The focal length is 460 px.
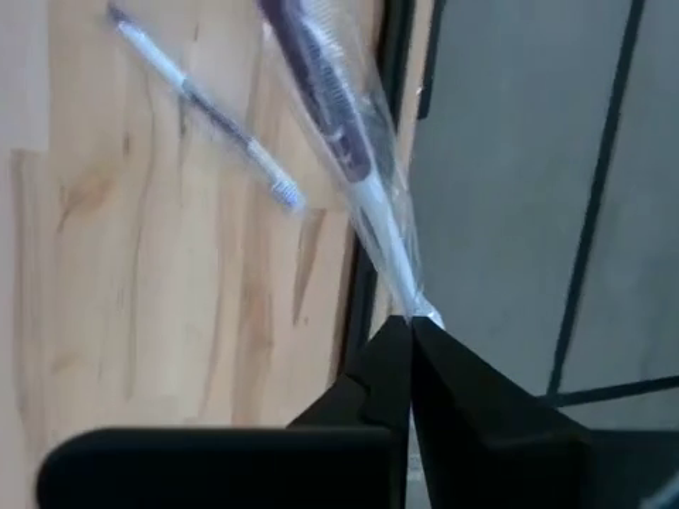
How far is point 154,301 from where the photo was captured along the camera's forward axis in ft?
1.152

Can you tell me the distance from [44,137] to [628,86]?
6.586 ft

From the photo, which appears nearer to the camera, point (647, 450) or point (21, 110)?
point (647, 450)

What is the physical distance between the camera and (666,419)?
2392 millimetres

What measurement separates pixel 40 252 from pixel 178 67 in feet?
0.511

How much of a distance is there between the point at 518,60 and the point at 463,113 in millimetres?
274

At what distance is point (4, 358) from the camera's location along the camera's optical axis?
1.056 feet

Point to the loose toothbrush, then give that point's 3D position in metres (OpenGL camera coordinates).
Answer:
(202, 105), at (-0.097, 0.106, -0.332)

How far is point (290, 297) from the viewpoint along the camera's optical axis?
393 millimetres

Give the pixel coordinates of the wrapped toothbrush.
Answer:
(330, 115)

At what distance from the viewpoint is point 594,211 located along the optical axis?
1.784 metres

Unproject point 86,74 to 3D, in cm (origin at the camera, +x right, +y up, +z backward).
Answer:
(-16.2, 11.6, -30.2)

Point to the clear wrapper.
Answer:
(410, 307)

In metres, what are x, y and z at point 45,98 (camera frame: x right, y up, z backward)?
(-0.184, 0.098, -0.297)

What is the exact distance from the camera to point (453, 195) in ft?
4.890

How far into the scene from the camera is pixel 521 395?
6.6 cm

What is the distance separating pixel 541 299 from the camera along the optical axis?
177.1 centimetres

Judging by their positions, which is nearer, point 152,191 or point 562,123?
point 152,191

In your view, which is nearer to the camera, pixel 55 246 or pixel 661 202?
pixel 55 246

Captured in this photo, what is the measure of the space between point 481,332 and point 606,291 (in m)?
0.690
